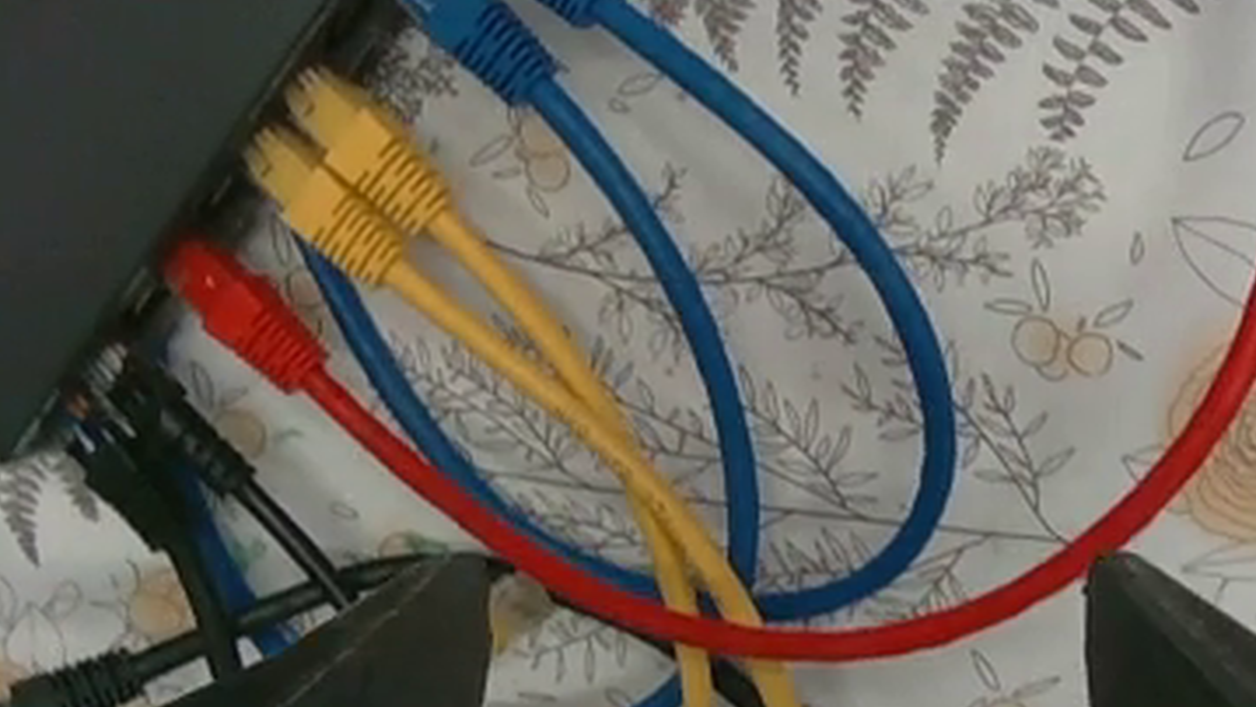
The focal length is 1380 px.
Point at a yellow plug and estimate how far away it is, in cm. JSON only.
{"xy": [355, 131], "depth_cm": 24.8}
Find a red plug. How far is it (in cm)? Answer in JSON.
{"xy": [222, 292], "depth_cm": 26.0}
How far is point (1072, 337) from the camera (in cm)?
26.3
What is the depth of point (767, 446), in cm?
27.6
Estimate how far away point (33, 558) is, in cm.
30.6
